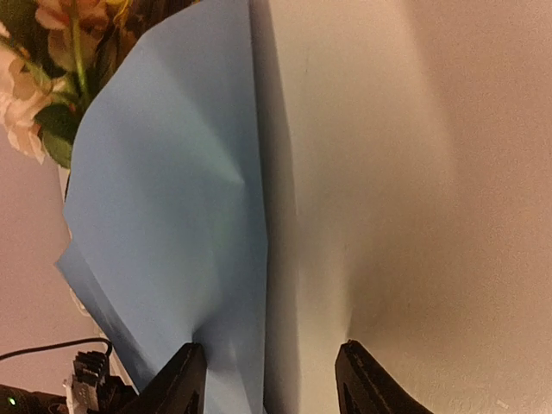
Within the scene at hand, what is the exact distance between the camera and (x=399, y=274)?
3.20 inches

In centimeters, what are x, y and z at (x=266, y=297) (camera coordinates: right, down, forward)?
(-0.1, 3.9, 12.6)

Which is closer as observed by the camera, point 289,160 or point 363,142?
point 363,142

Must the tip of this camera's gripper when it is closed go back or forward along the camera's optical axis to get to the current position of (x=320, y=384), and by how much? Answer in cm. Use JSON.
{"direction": "forward", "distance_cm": 2.0}

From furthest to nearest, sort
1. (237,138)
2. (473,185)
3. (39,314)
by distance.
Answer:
1. (39,314)
2. (237,138)
3. (473,185)

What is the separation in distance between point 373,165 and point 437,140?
0.020 meters

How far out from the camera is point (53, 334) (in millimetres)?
567

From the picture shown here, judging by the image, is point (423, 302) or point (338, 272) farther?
point (338, 272)

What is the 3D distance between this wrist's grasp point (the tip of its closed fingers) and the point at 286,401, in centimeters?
6.4

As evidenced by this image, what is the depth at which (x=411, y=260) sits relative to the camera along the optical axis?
0.256 ft

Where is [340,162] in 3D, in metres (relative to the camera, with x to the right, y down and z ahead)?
(0.022, -0.014, 0.089)

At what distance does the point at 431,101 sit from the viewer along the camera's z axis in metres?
0.066

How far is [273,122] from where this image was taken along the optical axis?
10.4 cm

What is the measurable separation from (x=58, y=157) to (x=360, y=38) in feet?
0.579

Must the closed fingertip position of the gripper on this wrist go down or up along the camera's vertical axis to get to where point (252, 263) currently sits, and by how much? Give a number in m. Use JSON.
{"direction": "up", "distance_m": 0.029}

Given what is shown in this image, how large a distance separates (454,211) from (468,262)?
1.4 cm

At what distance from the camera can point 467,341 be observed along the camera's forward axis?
0.068 metres

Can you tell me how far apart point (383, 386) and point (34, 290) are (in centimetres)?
79.7

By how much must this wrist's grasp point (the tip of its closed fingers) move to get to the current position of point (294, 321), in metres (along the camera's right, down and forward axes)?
(0.008, -0.004, 0.023)

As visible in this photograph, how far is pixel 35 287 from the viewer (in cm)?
55.8

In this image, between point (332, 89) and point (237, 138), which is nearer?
point (332, 89)

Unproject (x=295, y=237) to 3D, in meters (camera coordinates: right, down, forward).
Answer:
(0.009, 0.011, 0.108)

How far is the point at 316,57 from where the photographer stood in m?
0.086

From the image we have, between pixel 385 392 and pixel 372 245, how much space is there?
43 millimetres

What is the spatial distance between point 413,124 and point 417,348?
68mm

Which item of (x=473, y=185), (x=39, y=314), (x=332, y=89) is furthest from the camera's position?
(x=39, y=314)

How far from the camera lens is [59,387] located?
0.544 m
